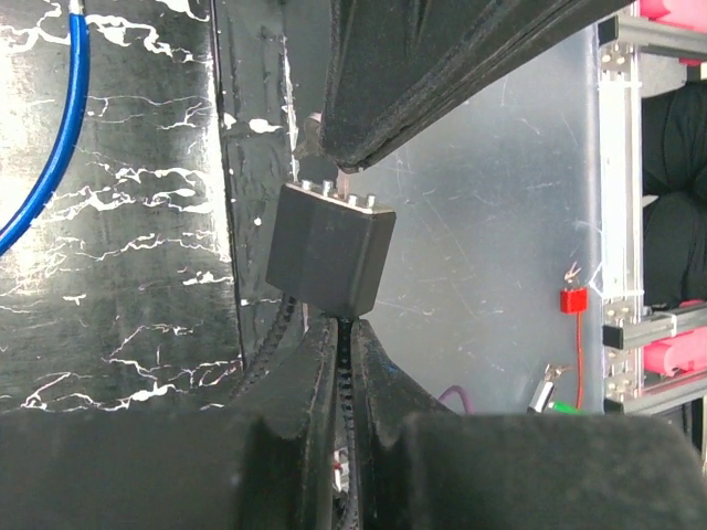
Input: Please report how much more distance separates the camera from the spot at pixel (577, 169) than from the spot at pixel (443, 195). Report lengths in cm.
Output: The gap is 9.1 centimetres.
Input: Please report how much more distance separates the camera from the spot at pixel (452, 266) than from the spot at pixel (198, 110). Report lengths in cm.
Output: The gap is 12.7 centimetres.
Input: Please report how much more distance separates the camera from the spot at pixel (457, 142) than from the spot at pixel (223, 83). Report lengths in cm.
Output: The gap is 11.3 centimetres.
